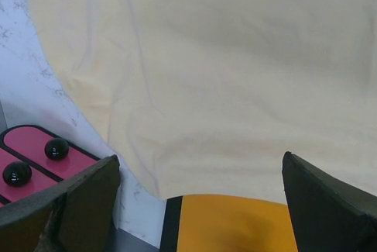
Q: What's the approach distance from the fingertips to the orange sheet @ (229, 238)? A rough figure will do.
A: Approximately 51 mm.
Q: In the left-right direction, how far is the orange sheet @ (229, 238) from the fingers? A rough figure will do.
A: Right: 36 mm.
